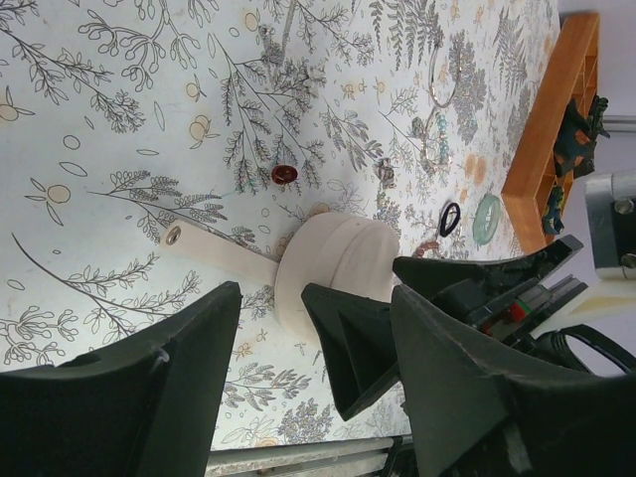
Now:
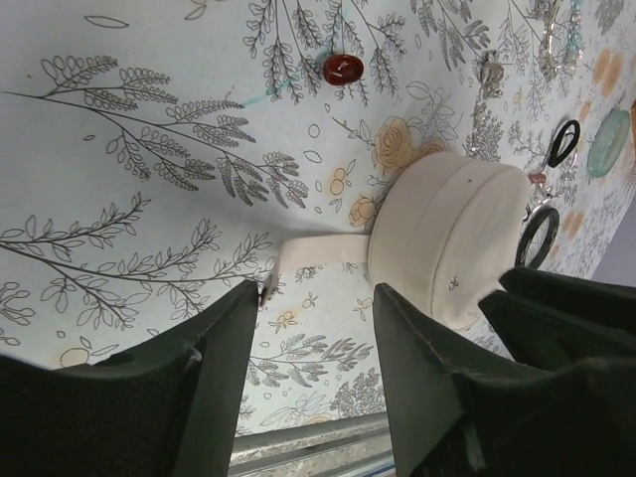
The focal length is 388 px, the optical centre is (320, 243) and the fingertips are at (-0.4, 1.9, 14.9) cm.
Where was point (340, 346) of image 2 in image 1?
[285, 376]
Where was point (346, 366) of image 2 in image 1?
[290, 394]
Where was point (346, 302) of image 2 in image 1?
[288, 338]
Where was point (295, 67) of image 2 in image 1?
[253, 173]
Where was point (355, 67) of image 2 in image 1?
[291, 172]
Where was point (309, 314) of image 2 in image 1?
[261, 346]
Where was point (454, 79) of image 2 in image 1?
[360, 177]
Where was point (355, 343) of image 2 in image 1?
[296, 374]
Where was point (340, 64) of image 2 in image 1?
[282, 171]
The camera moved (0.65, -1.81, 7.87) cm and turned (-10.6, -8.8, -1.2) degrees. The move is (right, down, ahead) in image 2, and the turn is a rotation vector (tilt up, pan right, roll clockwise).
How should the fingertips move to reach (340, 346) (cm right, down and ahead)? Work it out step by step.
Same point in image 1: (285, 376)
Lens distortion: small
With the camera's turn undone = (285, 376) rotated by (10.6, 8.8, 1.2) degrees = (343, 299)
Parallax in y = 299 - 346 = -47 px
Pixels from centre = 299 - 243 = 56 px
Depth = (focal length · move down - pixels from centre · move ahead) / parallax = (388 · (-1.81) - 56 · 7.87) / (-47) = (-702.28 - 440.72) / (-47) = -1143 / (-47) = 24.3 cm
Right of the camera = (x - centre x) · depth / focal length = (340 - 320) · 24.3 / 388 = 1.3 cm
Down from the camera = (y - centre y) · depth / focal length = (346 - 243) · 24.3 / 388 = 6.5 cm
Offset = (right, down, depth) - fingertips = (1.3, 6.5, 24.3) - (-0.4, 1.9, 14.9) = (1.7, 4.6, 9.4) cm
Between the fingers? no
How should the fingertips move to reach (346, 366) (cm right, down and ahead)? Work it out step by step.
Same point in image 1: (290, 394)
Lens distortion: small
With the camera's turn undone = (290, 394) rotated by (10.6, 8.8, 1.2) degrees = (348, 316)
Parallax in y = 316 - 366 = -50 px
Pixels from centre = 316 - 243 = 73 px
Depth = (focal length · move down - pixels from centre · move ahead) / parallax = (388 · (-1.81) - 73 · 7.87) / (-50) = (-702.28 - 574.51) / (-50) = -1276.79 / (-50) = 25.5 cm
Right of the camera = (x - centre x) · depth / focal length = (346 - 320) · 25.5 / 388 = 1.7 cm
Down from the camera = (y - centre y) · depth / focal length = (366 - 243) · 25.5 / 388 = 8.1 cm
Offset = (right, down, depth) - fingertips = (1.7, 8.1, 25.5) - (-0.4, 1.9, 14.9) = (2.1, 6.2, 10.6) cm
Between the fingers? no
